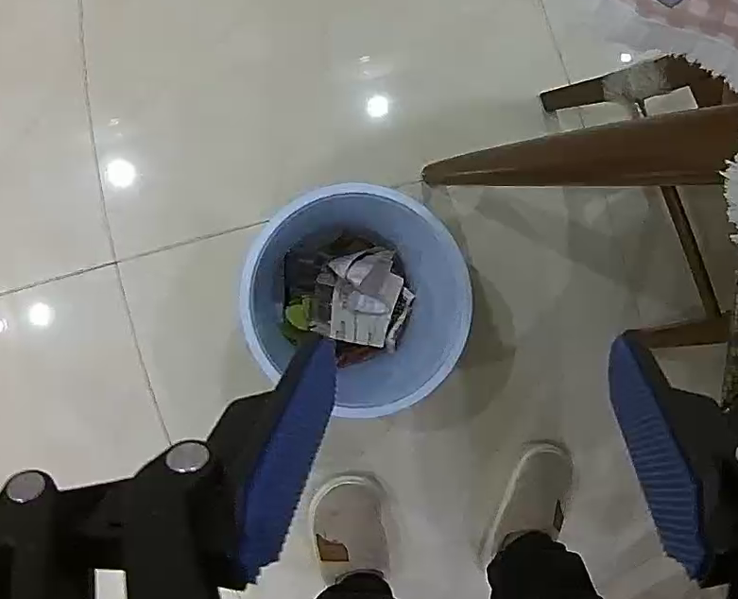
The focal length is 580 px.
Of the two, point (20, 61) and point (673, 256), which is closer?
point (20, 61)

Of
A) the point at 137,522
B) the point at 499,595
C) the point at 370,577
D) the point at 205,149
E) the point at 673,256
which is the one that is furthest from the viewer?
the point at 673,256

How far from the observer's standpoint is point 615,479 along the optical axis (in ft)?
2.990

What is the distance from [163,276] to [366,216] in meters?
0.333

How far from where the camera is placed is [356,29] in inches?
33.27

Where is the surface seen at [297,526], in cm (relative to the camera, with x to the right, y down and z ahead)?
(-12.1, 35.4, 85.6)

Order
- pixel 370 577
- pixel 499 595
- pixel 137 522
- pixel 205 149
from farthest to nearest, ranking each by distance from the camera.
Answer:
pixel 205 149 > pixel 370 577 > pixel 499 595 > pixel 137 522

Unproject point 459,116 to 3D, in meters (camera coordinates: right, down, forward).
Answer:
(0.138, -0.284, 0.869)

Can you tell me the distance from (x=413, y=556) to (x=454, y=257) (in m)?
0.529

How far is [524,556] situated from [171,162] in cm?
74.1

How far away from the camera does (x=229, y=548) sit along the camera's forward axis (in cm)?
8.6

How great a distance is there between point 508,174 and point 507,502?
1.701 feet

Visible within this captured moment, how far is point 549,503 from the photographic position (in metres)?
0.834

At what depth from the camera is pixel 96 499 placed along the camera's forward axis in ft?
0.312

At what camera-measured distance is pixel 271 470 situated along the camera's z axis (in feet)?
0.348

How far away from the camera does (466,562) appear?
0.883 metres

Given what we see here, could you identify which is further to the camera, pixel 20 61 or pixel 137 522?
pixel 20 61

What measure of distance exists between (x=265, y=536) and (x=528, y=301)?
32.84 inches

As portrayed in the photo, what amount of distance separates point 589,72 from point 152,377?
0.864m

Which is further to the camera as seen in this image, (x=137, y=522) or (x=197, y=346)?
(x=197, y=346)

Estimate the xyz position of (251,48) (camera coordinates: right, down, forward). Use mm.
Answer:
(-191, -374, 828)

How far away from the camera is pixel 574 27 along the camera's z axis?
88.8 centimetres

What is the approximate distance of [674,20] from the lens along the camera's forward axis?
29.3 centimetres
